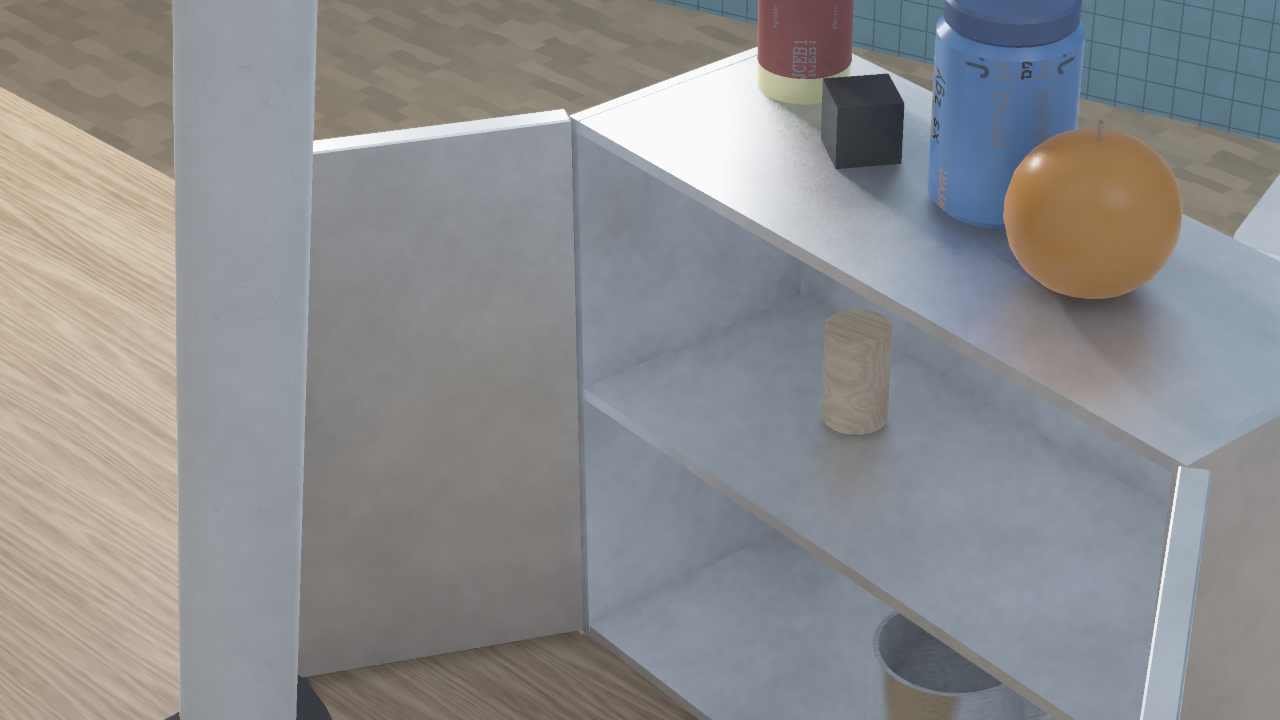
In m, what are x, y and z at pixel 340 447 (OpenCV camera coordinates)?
(-0.167, 0.049, 1.471)

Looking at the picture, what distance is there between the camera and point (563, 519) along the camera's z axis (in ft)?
5.044

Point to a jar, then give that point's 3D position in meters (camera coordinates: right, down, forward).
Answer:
[999, 97], at (0.171, -0.125, 1.254)

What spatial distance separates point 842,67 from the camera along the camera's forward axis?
4.638 ft

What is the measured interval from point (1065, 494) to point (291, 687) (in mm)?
422

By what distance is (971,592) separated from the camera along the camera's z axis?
132.7 centimetres

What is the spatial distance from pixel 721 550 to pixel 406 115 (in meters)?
2.397

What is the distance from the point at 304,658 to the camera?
5.054 ft

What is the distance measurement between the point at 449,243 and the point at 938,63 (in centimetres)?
29.8

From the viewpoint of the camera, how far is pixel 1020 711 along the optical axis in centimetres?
142.6

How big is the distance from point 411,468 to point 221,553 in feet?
1.005

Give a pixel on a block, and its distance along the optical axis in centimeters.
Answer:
[862, 121], 134.1 centimeters

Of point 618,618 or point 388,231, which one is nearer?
point 388,231

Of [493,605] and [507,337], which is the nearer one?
[507,337]

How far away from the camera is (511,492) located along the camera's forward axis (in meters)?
1.518

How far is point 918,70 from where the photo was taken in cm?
406.1

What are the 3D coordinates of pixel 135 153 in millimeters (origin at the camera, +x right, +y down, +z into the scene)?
(-734, -301, 3847)

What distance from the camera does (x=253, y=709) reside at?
125.8 cm

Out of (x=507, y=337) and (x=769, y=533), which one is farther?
(x=769, y=533)
